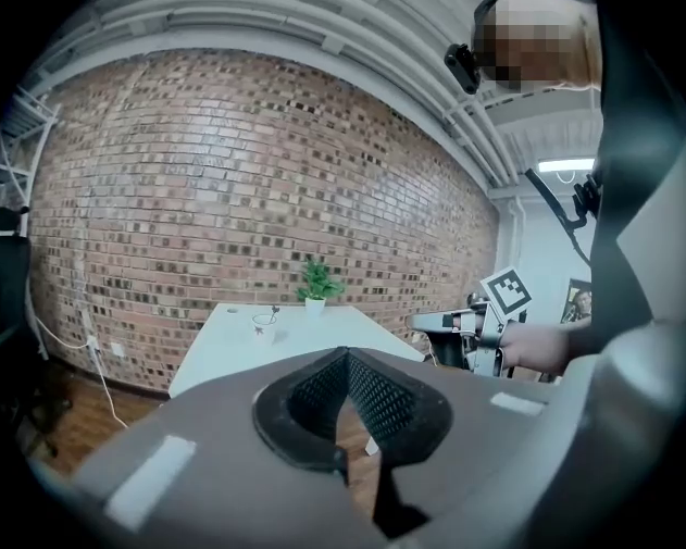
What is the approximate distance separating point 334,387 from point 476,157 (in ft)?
9.583

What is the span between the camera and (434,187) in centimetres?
128.4

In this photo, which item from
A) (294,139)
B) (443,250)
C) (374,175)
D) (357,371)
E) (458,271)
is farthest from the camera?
(458,271)

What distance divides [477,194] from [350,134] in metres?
2.018

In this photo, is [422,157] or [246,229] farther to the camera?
[422,157]

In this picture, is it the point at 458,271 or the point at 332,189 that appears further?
the point at 458,271

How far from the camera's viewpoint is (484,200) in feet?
6.106

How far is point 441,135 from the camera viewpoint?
4.061ft

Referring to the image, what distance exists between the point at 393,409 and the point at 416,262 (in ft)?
4.597

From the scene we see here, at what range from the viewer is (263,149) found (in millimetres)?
685

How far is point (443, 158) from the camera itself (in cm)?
129.6

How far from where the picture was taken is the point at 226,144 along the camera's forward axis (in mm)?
595

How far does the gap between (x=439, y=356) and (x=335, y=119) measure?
1.278 metres

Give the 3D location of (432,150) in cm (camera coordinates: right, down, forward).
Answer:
(84.4, -117.6, 121.2)

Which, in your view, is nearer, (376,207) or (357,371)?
(357,371)

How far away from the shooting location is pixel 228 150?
2.001 ft

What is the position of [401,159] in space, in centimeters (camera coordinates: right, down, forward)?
(45.4, -89.6, 107.2)

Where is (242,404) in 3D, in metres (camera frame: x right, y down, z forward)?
(-0.040, 0.052, 0.050)

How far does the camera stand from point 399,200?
1125mm

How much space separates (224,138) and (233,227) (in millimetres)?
485

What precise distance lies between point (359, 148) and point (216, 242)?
3.335 ft

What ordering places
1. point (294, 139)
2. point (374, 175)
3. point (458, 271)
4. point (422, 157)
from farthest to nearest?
point (458, 271)
point (422, 157)
point (374, 175)
point (294, 139)

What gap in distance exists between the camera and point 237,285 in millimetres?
767
